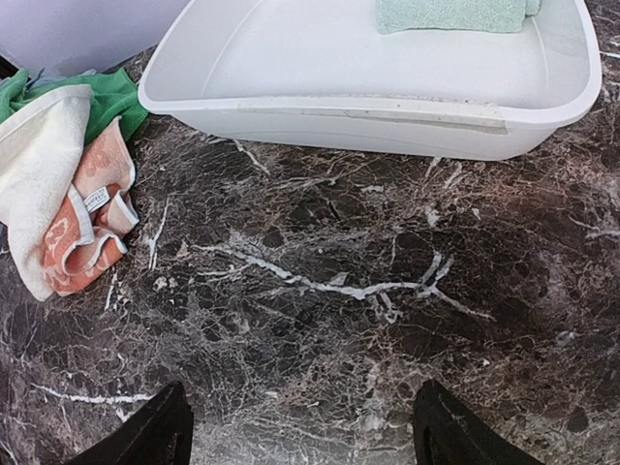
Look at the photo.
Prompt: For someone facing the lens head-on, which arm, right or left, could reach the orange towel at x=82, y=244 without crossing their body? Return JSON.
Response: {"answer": "right"}

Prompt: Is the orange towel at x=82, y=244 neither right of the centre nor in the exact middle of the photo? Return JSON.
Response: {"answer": "yes"}

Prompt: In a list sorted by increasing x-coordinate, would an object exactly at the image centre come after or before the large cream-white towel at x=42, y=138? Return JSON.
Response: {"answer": "after"}

